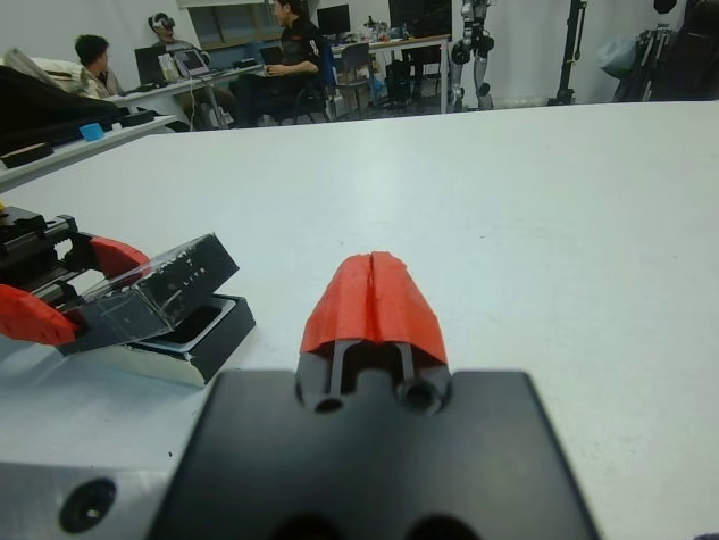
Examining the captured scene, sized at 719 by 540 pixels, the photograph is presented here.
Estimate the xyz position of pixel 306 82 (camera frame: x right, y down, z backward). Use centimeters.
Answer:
(-34.9, -122.7, -231.9)

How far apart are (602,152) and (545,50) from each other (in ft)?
8.446

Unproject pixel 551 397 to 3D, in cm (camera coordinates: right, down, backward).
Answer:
(8.1, 5.4, -13.8)

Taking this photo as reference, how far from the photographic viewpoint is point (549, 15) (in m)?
2.208

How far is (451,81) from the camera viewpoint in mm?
2402

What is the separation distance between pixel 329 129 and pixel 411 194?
34.9cm

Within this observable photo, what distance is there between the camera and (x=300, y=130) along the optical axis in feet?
2.134

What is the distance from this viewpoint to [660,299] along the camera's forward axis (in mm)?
173

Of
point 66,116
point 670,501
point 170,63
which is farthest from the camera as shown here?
point 170,63

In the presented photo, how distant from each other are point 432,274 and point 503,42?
281.3 centimetres

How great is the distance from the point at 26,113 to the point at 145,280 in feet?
3.531

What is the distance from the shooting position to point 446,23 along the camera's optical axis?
2.326 meters

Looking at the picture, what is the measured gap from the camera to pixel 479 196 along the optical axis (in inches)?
12.16

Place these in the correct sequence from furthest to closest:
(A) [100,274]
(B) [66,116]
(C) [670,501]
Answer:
(B) [66,116]
(A) [100,274]
(C) [670,501]

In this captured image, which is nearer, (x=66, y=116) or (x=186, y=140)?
(x=186, y=140)

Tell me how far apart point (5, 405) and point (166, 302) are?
125 mm

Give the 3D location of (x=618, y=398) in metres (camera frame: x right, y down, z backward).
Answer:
(0.106, 0.053, -0.132)

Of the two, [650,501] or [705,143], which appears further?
[705,143]

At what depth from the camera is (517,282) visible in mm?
203

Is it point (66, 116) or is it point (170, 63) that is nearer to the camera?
point (66, 116)

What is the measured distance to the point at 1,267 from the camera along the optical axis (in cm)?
18.2

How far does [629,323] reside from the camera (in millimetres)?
164

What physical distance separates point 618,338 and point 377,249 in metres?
0.158
